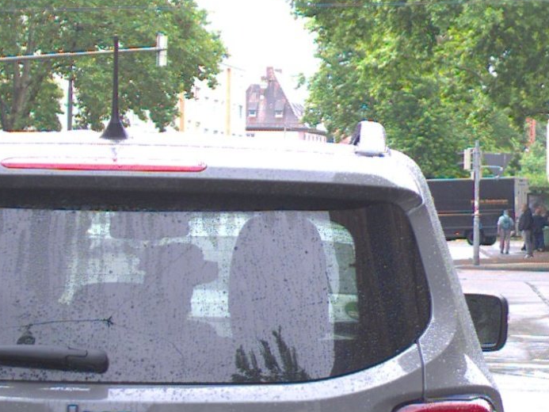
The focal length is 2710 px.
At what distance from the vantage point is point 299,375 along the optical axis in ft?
16.3

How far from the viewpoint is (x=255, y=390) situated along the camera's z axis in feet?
16.3

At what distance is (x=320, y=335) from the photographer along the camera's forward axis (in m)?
5.03

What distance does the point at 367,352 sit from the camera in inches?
202

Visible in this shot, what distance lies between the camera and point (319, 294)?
5.06 m

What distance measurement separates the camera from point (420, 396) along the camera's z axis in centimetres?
505

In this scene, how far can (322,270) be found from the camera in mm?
5057

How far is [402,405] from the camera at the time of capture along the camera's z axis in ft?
16.5
